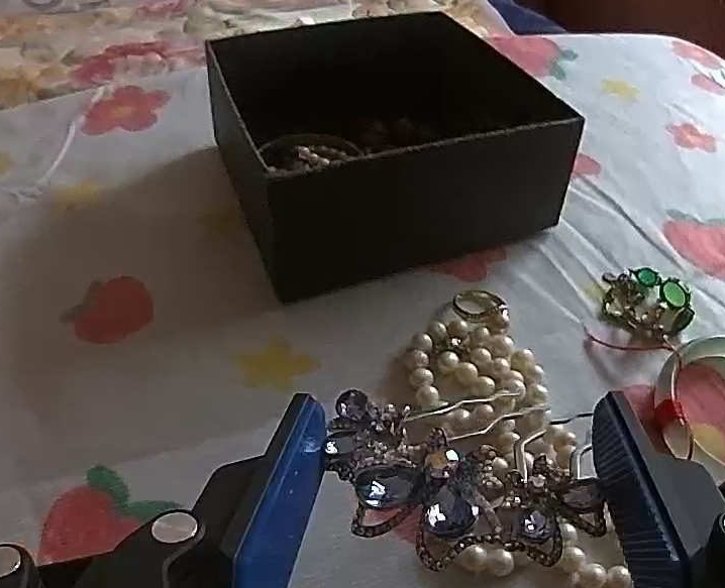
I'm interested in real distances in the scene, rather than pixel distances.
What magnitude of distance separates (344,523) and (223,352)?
76mm

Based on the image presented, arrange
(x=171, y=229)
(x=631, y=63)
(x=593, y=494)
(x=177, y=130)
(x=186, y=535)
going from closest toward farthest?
(x=186, y=535)
(x=593, y=494)
(x=171, y=229)
(x=177, y=130)
(x=631, y=63)

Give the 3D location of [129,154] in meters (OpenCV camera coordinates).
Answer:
(-0.123, -0.070, 0.303)

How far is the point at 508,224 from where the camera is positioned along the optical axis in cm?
24.8

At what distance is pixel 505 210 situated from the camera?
9.47 inches

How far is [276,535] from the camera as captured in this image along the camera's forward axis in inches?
3.55

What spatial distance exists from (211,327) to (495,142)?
0.401 feet

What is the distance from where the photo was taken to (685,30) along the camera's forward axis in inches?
53.29

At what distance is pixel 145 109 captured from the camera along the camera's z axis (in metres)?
0.337

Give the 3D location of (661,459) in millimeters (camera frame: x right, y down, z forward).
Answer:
(48, 28, 91)

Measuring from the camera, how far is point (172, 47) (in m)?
1.059

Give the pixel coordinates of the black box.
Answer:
[391, 149]

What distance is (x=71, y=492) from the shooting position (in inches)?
6.78

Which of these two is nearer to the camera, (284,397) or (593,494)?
(593,494)

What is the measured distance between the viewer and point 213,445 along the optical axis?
18.8 centimetres

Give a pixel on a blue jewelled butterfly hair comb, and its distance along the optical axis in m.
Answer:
[432,472], 0.120 m

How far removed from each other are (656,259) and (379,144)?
0.139 m

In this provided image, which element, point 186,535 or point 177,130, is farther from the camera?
point 177,130

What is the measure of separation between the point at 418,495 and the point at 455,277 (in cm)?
13.6
